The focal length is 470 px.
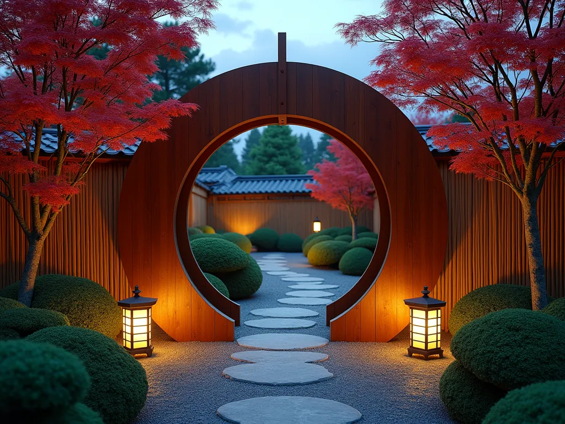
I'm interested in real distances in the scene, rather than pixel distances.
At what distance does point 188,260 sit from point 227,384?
2.30 metres

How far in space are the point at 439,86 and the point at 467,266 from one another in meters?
2.26

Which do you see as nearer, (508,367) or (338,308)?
(508,367)

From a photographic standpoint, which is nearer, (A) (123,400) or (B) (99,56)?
(A) (123,400)

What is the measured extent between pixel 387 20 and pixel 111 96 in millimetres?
3004

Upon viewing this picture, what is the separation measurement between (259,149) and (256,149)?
0.18 metres

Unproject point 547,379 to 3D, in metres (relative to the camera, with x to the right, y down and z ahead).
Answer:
(1.61, 1.02, 2.86)

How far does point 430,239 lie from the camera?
5.41 metres

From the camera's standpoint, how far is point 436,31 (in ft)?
16.2

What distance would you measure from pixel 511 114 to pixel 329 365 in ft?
10.0

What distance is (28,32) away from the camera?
3986mm

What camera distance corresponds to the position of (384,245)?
5.83m

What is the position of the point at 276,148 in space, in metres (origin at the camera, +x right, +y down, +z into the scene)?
(-0.41, -4.08, 30.09)

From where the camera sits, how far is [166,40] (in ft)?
15.0

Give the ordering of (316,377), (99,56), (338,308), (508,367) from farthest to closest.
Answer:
1. (99,56)
2. (338,308)
3. (316,377)
4. (508,367)

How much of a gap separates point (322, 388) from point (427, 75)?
321cm

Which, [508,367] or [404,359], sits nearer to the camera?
[508,367]

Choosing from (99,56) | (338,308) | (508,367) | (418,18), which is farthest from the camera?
(99,56)

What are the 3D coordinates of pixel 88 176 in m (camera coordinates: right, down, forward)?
(-2.40, -0.43, 5.83)

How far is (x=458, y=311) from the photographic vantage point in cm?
514

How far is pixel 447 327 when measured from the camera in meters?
5.84

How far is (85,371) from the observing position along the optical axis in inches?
77.8

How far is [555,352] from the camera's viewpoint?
2984 mm
